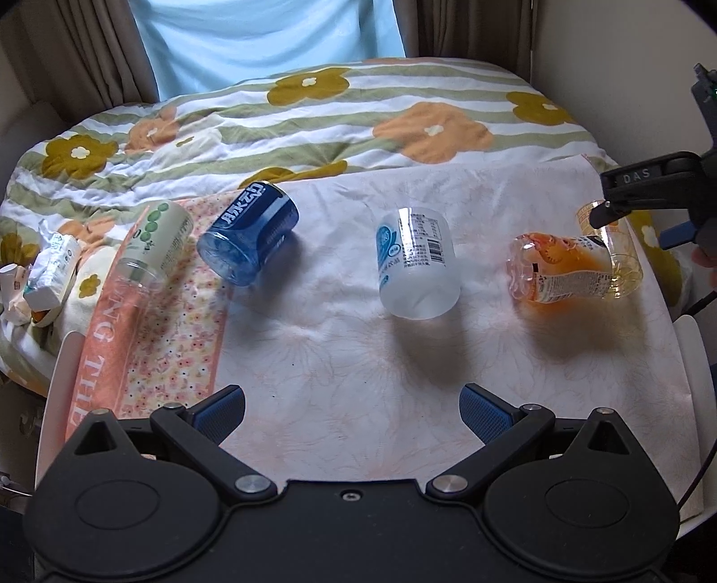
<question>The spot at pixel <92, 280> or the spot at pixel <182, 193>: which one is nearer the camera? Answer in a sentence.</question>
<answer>It looks like the spot at pixel <92, 280> is nearer.</answer>
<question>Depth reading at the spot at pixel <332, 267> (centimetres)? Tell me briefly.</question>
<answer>Somewhere near 30.7 cm.</answer>
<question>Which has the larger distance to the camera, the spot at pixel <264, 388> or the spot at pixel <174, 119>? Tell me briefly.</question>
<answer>The spot at pixel <174, 119>, by depth.</answer>
